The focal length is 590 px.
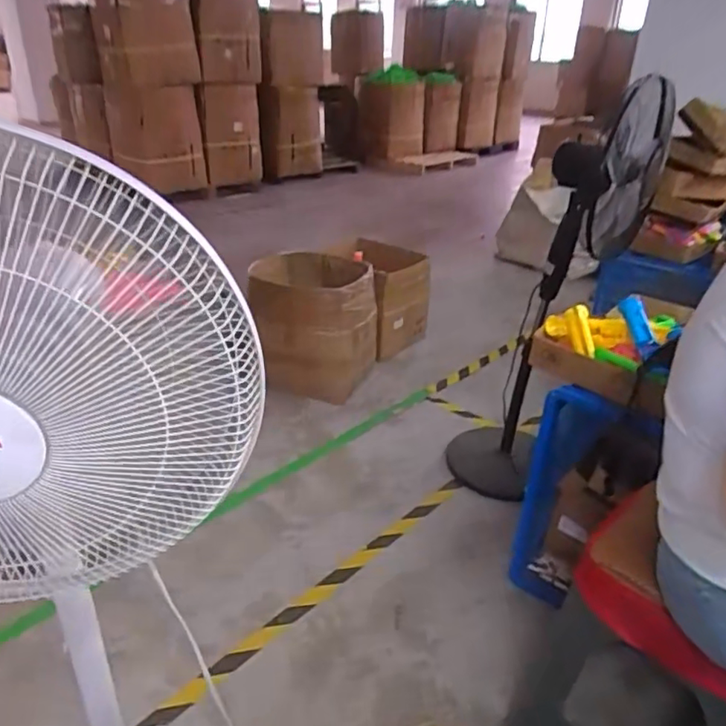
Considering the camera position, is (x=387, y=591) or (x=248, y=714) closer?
(x=248, y=714)

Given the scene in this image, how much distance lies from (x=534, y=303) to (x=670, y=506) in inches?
38.66

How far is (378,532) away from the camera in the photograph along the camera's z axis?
5.312ft

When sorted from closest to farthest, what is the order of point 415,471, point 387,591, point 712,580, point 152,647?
point 712,580
point 152,647
point 387,591
point 415,471

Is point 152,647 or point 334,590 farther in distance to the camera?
point 334,590

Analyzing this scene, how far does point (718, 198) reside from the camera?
2.04 meters

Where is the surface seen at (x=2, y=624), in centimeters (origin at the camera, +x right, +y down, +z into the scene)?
(-77.0, 55.8, 126.7)

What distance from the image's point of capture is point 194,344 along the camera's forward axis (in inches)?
16.75

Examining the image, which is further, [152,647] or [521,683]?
[152,647]

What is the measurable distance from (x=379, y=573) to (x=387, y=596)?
8.4 cm

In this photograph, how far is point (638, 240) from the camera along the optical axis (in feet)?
6.95

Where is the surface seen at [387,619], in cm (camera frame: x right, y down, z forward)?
(5.7, 58.1, 134.6)

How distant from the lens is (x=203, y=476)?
1.634 feet

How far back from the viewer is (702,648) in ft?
2.55

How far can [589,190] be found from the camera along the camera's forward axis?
5.006 feet

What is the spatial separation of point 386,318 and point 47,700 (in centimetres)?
172.1

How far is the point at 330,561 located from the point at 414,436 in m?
0.67

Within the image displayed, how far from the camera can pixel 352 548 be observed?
60.94 inches

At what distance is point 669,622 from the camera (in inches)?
32.33

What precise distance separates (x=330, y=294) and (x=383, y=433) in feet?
1.70

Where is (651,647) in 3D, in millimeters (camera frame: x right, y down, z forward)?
(413, 407, 849)

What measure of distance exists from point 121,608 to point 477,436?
1188 millimetres

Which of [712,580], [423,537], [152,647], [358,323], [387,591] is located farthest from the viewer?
[358,323]
